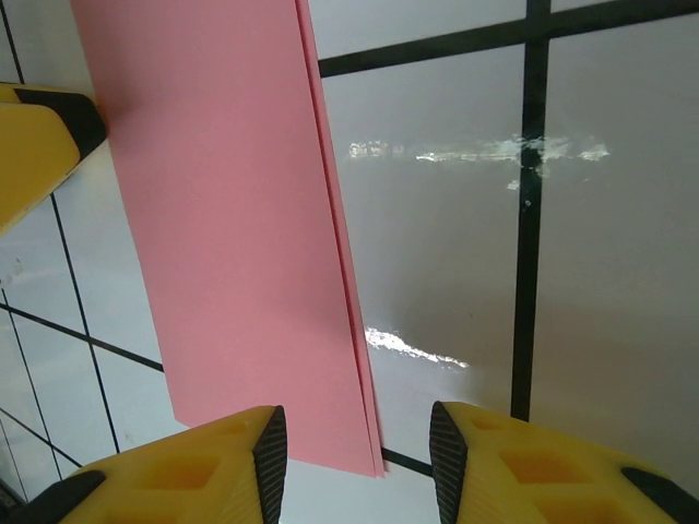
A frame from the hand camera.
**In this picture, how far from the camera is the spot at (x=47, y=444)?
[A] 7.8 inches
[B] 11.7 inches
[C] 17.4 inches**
[B] 11.7 inches

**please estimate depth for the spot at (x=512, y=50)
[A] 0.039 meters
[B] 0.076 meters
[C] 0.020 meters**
[B] 0.076 meters

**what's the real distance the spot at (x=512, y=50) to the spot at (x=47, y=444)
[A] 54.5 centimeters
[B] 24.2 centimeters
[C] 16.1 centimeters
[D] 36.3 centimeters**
[D] 36.3 centimeters

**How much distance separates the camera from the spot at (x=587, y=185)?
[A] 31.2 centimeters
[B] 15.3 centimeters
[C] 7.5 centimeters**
[C] 7.5 centimeters

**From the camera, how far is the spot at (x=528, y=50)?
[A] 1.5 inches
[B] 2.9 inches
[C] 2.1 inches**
[B] 2.9 inches

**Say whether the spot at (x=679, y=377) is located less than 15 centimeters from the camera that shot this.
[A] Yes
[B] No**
[A] Yes

